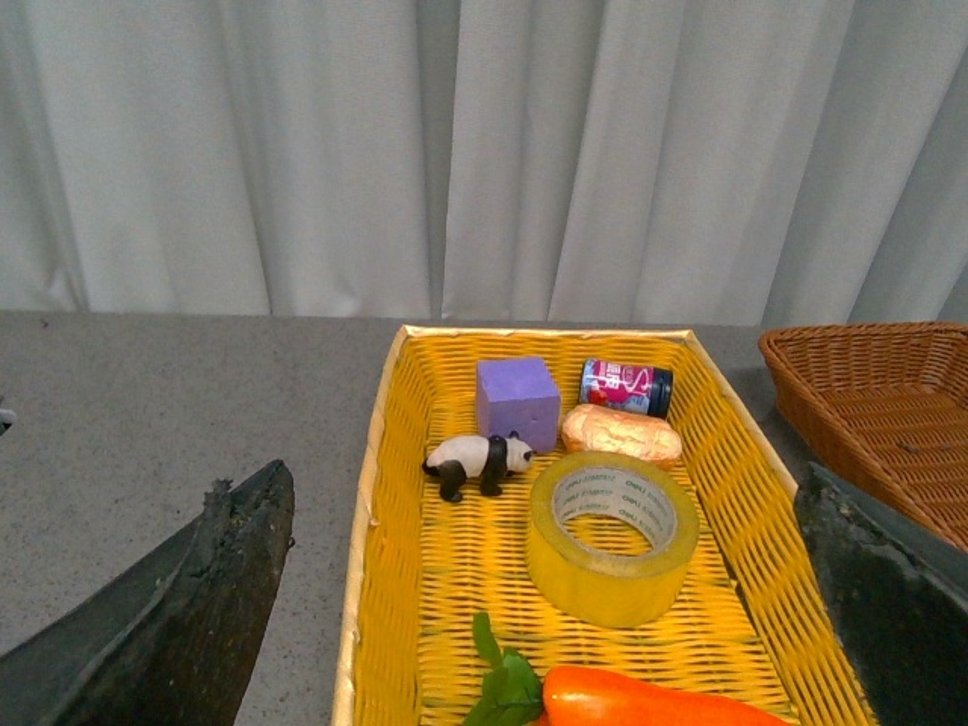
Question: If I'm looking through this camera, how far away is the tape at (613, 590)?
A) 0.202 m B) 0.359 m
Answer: B

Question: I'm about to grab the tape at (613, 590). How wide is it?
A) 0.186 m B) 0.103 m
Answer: B

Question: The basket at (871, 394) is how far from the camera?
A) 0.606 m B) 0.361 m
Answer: A

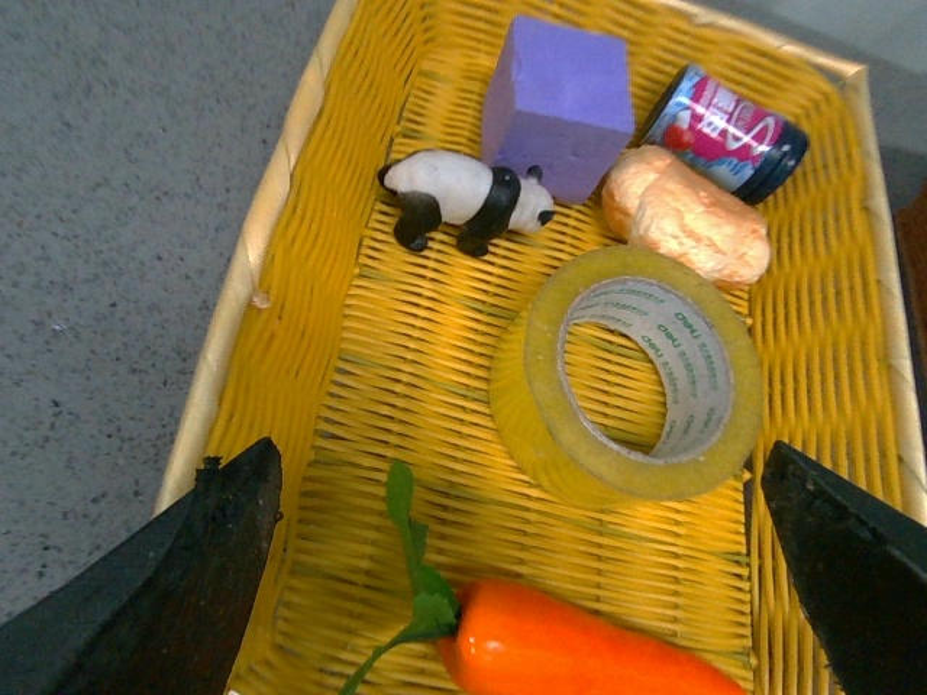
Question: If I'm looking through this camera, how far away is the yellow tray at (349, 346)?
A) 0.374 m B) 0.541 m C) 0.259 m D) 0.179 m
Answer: C

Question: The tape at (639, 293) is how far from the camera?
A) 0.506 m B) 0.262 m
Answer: B

